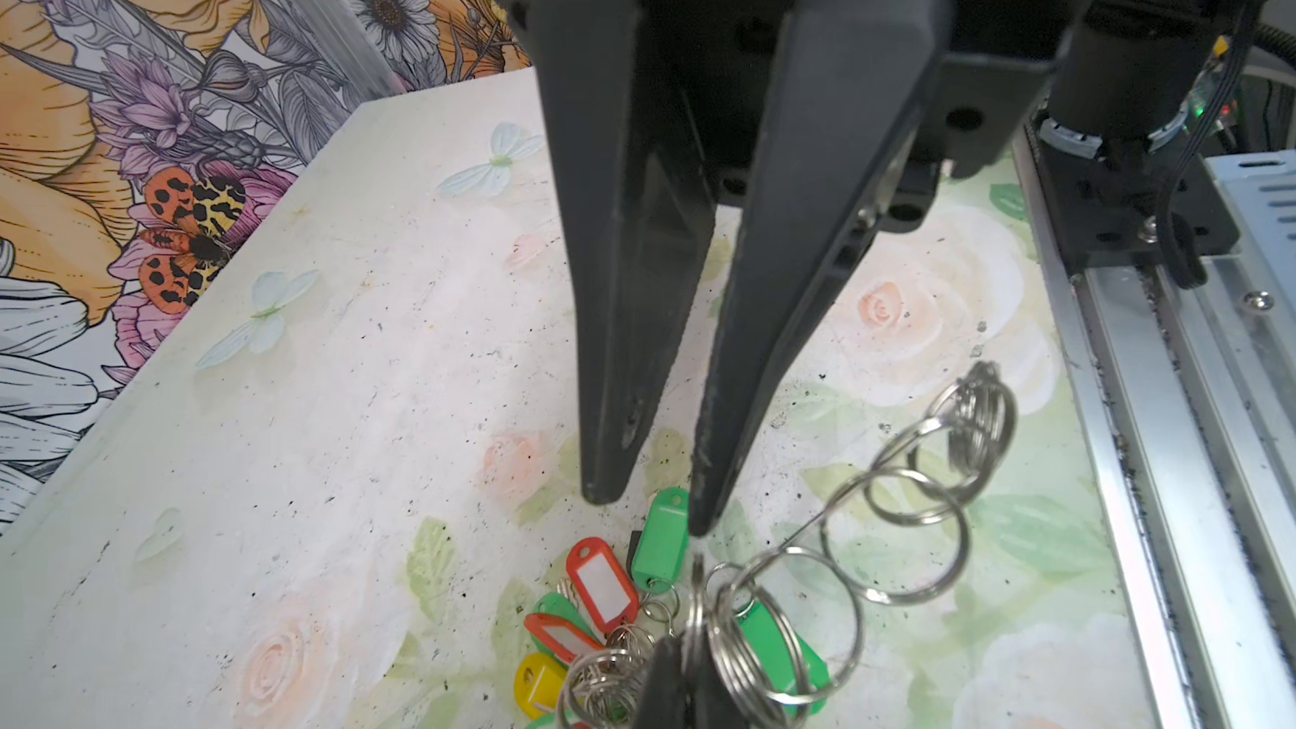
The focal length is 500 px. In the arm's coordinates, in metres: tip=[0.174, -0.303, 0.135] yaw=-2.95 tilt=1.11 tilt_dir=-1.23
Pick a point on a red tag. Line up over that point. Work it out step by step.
Red tag: at (597, 573)
Going straight down, the gripper lands at: (775, 717)
Error right in the picture ≈ -0.063 m
Error up in the picture ≈ 0.047 m
Picture right, in the arm's axes = (cos(yaw), sin(yaw)) = (cos(-2.95), sin(-2.95)) = (-0.982, -0.190)
Picture up, in the arm's axes = (-sin(yaw), cos(yaw)) = (0.190, -0.982)
Move = error right × picture right + error up × picture up = -0.063 × (-0.982, -0.190) + 0.047 × (0.190, -0.982) = (0.071, -0.034) m
New position = tip + move = (0.174, -0.303) + (0.071, -0.034) = (0.245, -0.337) m
Distance to move = √(0.071² + (-0.034)²) = 0.079 m
Already lined up (within 0.02 m)? 0.079 ≥ 0.02, so no
